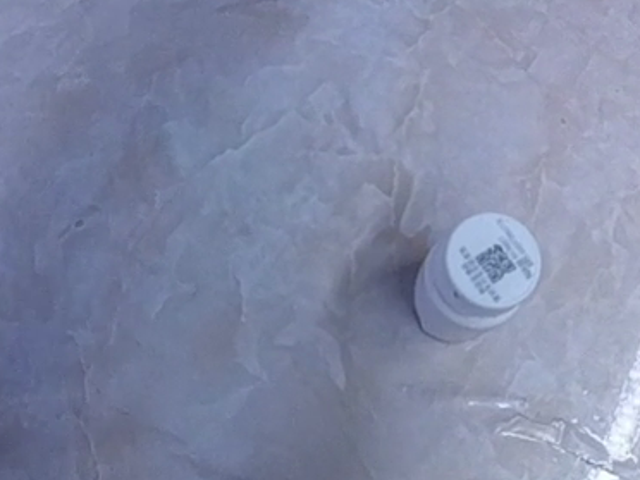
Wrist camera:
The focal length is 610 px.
The z-distance from the camera to the point at (501,238) is 14.8 cm.
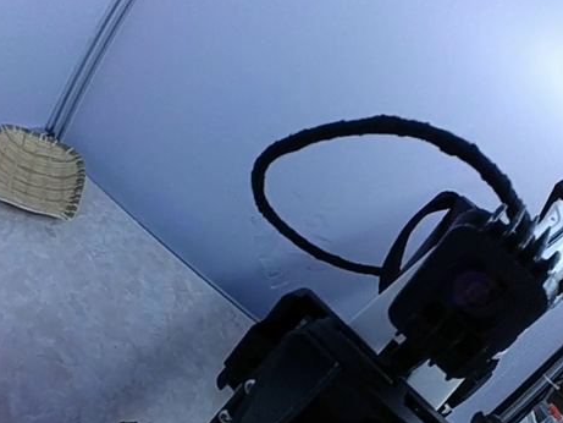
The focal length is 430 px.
The z-distance from the camera to the point at (163,407) is 41.2 cm.
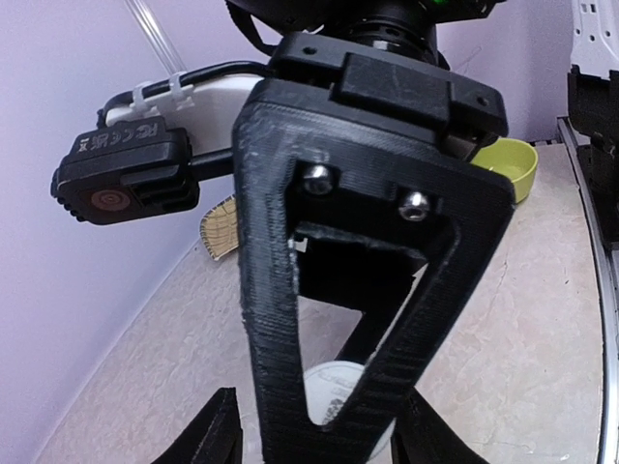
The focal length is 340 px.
The z-distance from the camera to the point at (255,175) is 6.8 cm.
